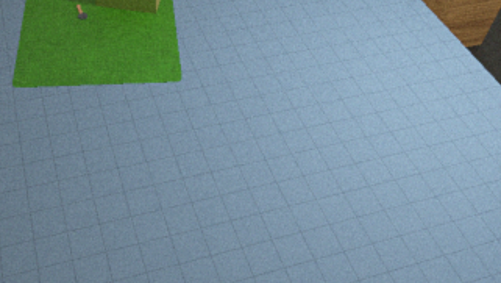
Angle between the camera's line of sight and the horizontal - 49 deg
